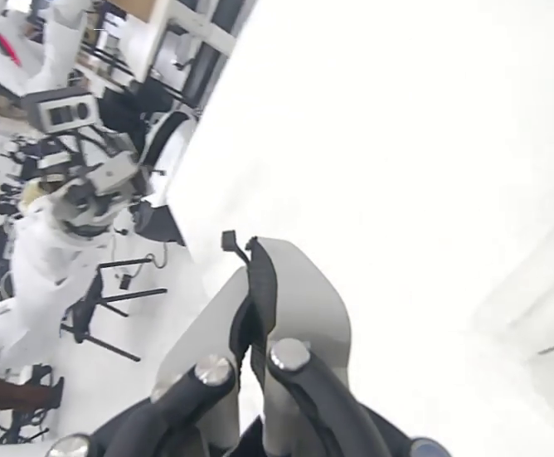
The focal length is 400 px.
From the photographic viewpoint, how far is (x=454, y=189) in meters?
0.286

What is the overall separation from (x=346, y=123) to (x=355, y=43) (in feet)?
0.317

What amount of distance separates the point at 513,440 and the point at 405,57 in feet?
1.037

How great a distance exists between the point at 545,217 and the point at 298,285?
0.205m

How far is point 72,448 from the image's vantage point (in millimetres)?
64

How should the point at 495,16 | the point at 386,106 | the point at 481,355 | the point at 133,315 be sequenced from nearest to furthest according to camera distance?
the point at 481,355 → the point at 495,16 → the point at 386,106 → the point at 133,315

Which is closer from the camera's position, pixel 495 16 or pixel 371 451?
pixel 371 451

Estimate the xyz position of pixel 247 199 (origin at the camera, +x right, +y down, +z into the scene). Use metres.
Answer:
(-0.036, -0.035, 0.506)

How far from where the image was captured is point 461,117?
30.0 centimetres

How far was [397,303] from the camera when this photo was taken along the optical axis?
0.946 feet

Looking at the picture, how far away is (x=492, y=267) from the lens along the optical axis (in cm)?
24.7

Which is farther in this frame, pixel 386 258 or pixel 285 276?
pixel 386 258

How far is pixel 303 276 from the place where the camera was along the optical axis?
0.106m

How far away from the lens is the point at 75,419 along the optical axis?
306.9cm

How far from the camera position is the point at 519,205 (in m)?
0.248

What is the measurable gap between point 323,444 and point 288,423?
0.041ft

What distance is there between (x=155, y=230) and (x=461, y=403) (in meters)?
1.660

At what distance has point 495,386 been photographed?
221mm

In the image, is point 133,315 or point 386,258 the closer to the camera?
point 386,258

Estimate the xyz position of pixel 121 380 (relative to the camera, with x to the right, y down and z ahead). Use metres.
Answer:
(-1.107, 1.099, 2.530)

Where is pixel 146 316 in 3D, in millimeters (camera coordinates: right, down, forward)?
(-875, 606, 2463)

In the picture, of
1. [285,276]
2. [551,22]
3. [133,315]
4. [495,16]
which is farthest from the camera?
[133,315]

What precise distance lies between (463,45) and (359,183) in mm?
129
